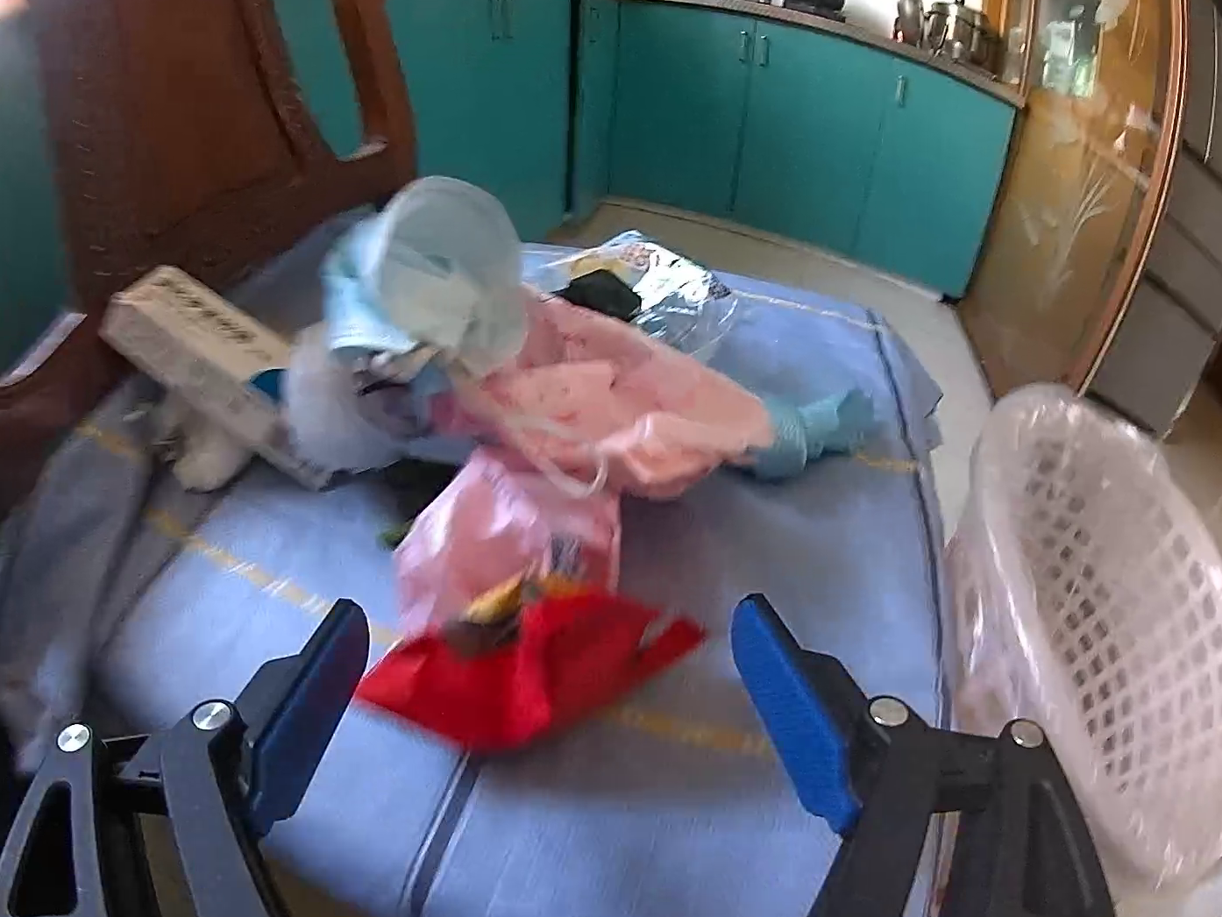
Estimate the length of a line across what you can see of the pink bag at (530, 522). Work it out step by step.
Actual size ≈ 6.6 cm
Opposite edges: (395, 552), (618, 504)
Size in the image = √((618 − 395)² + (552 − 504)²) = 228 px
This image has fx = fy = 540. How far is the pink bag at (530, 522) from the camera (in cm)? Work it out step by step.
Depth = focal length × actual size ÷ size in the image = 540 × 6.6 ÷ 228 = 15.6 cm
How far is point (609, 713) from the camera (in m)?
0.162
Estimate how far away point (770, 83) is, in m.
1.206
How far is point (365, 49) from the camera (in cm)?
30.7
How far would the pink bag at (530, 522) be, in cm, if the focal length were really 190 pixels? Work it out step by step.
Depth = focal length × actual size ÷ size in the image = 190 × 6.6 ÷ 228 = 5.5 cm
